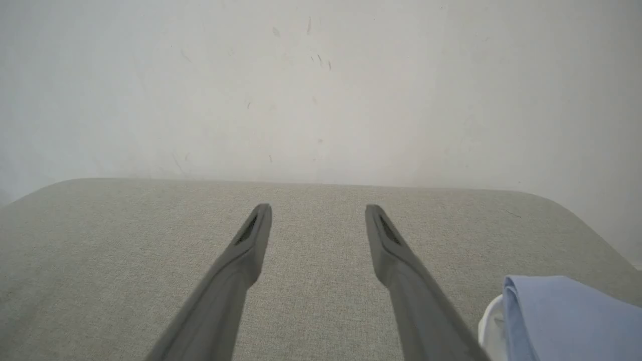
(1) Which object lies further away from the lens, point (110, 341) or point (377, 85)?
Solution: point (377, 85)
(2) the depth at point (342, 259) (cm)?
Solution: 28.6 centimetres
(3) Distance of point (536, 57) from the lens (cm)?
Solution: 41.6 centimetres
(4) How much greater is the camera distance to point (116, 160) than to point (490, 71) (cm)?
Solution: 26.8 centimetres
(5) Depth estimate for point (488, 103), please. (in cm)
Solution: 46.9 centimetres
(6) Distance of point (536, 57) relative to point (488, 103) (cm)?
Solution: 10.2 centimetres
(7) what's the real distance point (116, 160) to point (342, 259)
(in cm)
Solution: 76.7 centimetres
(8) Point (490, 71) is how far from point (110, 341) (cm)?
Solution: 65.1 centimetres
